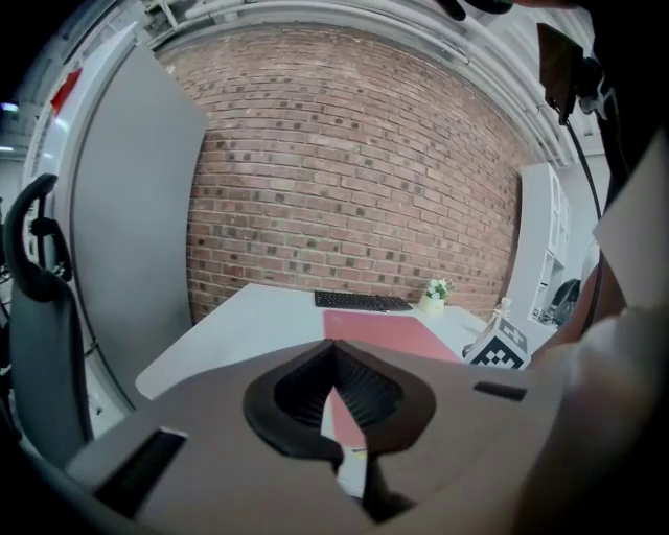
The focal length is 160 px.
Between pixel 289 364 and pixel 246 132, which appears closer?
pixel 289 364

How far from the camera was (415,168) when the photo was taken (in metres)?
0.663

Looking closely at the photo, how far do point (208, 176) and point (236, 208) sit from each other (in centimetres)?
22.8

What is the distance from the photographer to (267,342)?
1.147 ft

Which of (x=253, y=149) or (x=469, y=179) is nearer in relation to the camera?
(x=253, y=149)

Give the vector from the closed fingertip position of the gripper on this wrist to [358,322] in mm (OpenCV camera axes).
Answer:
(82, 144, 412)

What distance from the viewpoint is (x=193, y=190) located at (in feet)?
1.858

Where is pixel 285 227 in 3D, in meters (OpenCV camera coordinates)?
(-0.200, -0.166, 0.661)

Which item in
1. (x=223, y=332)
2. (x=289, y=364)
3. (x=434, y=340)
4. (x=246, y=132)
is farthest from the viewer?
(x=246, y=132)

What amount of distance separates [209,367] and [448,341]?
685 mm

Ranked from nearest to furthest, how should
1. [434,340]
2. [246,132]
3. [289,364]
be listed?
[289,364], [434,340], [246,132]

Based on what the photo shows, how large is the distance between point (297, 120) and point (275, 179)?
303 mm

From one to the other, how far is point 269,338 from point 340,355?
0.343 meters

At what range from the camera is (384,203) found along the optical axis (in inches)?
26.98

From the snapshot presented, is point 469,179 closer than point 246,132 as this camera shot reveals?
No

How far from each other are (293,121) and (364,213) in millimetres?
543

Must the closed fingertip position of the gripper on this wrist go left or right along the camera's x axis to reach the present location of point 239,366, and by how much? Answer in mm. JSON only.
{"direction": "left", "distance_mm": 56}

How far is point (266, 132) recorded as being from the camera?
555 millimetres

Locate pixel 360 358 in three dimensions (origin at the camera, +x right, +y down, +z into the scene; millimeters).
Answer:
(15, 51, 78)

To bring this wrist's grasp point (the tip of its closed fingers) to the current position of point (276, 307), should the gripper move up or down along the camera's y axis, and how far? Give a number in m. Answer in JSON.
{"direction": "down", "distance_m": 0.096}

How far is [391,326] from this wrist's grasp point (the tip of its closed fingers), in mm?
486

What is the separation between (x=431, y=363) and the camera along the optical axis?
0.067 m

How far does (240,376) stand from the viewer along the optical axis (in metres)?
0.057

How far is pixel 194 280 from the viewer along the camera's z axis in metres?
0.656

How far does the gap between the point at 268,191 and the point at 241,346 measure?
0.596 metres

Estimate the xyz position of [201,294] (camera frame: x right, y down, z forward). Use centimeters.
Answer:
(-67.6, 15.0, 67.4)

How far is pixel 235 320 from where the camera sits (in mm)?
402
